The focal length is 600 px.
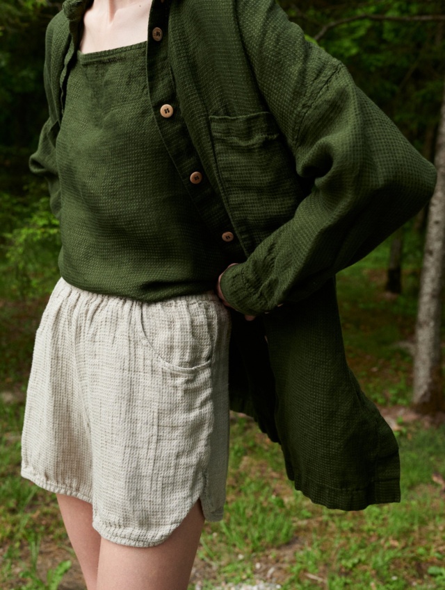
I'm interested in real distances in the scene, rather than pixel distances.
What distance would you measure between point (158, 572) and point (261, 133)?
1019 mm

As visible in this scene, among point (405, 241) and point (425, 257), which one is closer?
point (425, 257)

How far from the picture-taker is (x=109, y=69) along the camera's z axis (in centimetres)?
141

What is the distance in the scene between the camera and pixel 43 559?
296 cm

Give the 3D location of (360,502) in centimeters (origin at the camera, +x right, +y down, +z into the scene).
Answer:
(34, 51, 149)

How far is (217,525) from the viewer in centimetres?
325

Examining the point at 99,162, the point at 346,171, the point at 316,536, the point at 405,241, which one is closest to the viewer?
the point at 346,171

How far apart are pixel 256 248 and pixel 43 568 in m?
2.28

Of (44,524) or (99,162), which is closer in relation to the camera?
(99,162)

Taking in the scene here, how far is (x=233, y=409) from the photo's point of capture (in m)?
1.91

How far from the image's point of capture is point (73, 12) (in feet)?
4.95

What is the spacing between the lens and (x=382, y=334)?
684 cm

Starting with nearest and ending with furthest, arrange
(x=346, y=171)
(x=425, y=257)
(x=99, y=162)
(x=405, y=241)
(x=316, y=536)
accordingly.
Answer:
(x=346, y=171) < (x=99, y=162) < (x=316, y=536) < (x=425, y=257) < (x=405, y=241)

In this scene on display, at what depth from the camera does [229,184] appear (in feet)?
4.41

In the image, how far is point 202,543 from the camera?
309 centimetres

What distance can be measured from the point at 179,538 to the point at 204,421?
28 cm

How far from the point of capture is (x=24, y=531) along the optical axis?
10.1 ft

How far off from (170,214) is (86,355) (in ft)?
1.31

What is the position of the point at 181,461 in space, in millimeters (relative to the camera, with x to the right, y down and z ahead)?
(-93, 383, 1371)

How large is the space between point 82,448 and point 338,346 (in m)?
0.75

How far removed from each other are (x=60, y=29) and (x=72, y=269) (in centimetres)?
68

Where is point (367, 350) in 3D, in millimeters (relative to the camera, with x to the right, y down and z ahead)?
(1539, 587, 6355)

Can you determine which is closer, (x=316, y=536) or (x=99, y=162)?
(x=99, y=162)
